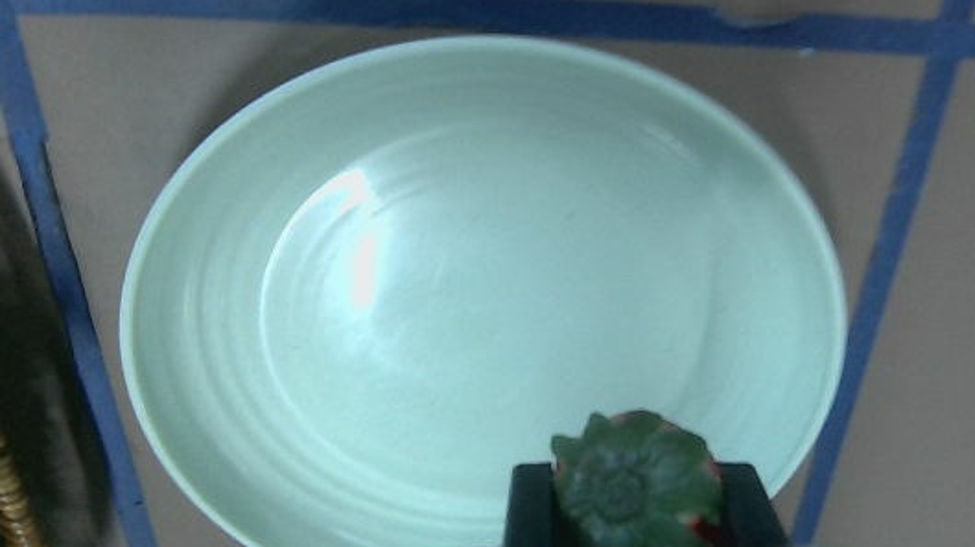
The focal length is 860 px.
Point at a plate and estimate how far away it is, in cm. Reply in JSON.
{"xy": [446, 247], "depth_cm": 24.1}
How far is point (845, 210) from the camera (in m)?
0.255
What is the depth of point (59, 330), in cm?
25.0
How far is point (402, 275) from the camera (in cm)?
24.4
